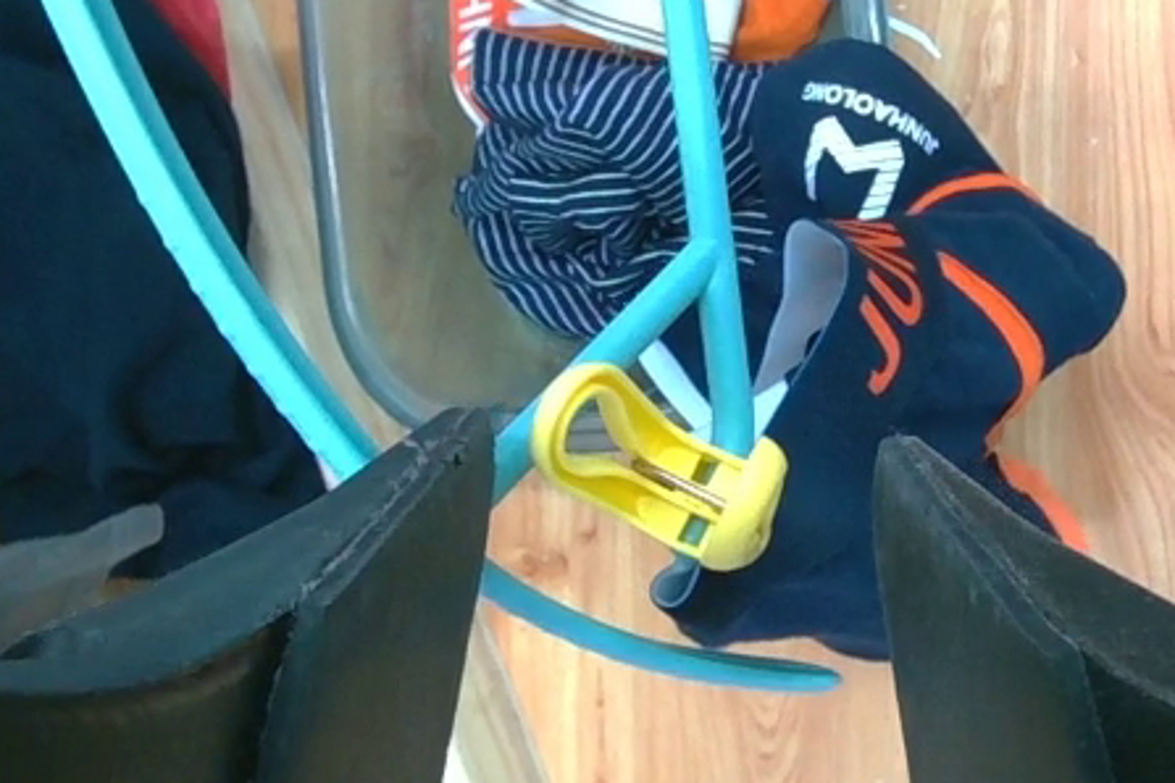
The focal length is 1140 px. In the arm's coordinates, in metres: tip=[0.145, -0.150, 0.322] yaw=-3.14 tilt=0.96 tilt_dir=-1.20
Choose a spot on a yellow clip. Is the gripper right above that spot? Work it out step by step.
Yellow clip: pixel (655, 463)
Spot straight below the gripper: (739, 431)
Gap right in the image ~ -0.008 m
Gap up in the image ~ -0.004 m
Image right, in the arm's axes = (cos(yaw), sin(yaw)) = (cos(-3.14), sin(-3.14)) = (-1.000, -0.002)
Image up, in the arm's axes = (-sin(yaw), cos(yaw)) = (0.002, -1.000)
Move = gap right * image right + gap up * image up = -0.008 * (-1.000, -0.002) + (-0.004) * (0.002, -1.000) = (0.008, 0.004) m
New position = tip + move = (0.145, -0.150) + (0.008, 0.004) = (0.153, -0.146) m
Length of the move = sqrt(0.008**2 + 0.004**2) = 0.009 m
Lined up (within 0.02 m)? 0.009 < 0.02, so yes
